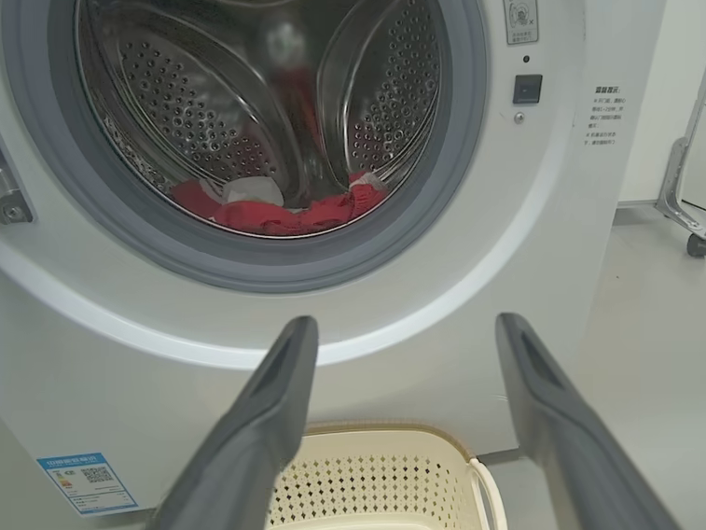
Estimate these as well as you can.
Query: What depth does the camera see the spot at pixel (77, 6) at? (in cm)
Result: ~33.0 cm.
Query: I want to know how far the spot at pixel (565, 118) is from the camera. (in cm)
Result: ~33.6 cm.
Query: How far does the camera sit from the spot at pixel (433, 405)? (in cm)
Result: ~52.1 cm.
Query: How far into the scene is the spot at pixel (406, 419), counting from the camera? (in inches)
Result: ~20.7 in.
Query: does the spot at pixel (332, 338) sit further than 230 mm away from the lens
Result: Yes.
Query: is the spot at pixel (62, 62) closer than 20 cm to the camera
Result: No.
